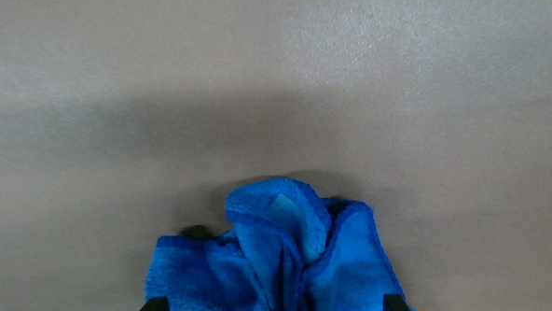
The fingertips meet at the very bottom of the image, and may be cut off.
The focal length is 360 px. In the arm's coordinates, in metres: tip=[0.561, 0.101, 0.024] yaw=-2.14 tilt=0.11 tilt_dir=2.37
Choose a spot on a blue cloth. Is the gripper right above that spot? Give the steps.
Blue cloth: at (276, 299)
Spot straight below the gripper: (276, 302)
Offset right in the image ≈ 0.001 m
Offset up in the image ≈ 0.008 m
Image right, in the arm's axes = (cos(yaw), sin(yaw)) = (cos(-2.14), sin(-2.14)) = (-0.539, -0.842)
Image up, in the arm's axes = (-sin(yaw), cos(yaw)) = (0.842, -0.539)
Move = offset right · image right + offset up · image up = 0.001 · (-0.539, -0.842) + 0.008 · (0.842, -0.539) = (0.006, -0.005) m
New position = tip + move = (0.561, 0.101) + (0.006, -0.005) = (0.567, 0.096) m
Length of the move = √(0.006² + (-0.005)²) = 0.008 m
Lined up (within 0.02 m)? 0.008 < 0.02, so yes
